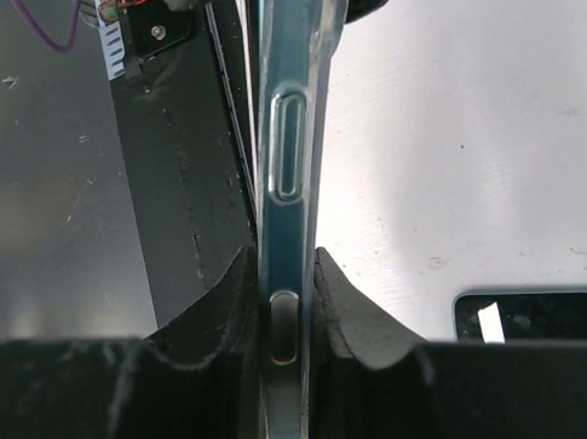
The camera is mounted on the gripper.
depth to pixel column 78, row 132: 19.9in
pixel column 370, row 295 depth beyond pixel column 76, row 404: 13.7in
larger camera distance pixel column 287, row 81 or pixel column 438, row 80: pixel column 438, row 80
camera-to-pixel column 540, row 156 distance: 12.8in
